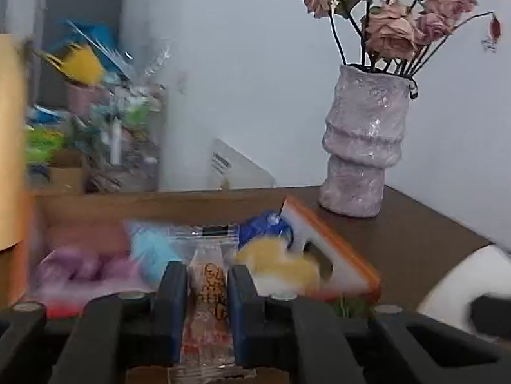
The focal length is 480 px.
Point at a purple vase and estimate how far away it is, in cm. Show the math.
Position in the image: (364, 135)
Edges: (323, 136), (400, 150)
Size in pixels = sqrt((400 - 323)^2 + (150 - 136)^2) = 78 px
True size: about 13.0 cm
Distance = focal length * true size / size in pixels = 480 * 13.0 / 78 = 80.0 cm
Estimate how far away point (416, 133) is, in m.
0.920
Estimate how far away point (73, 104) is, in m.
2.877
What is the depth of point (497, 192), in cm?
73.8
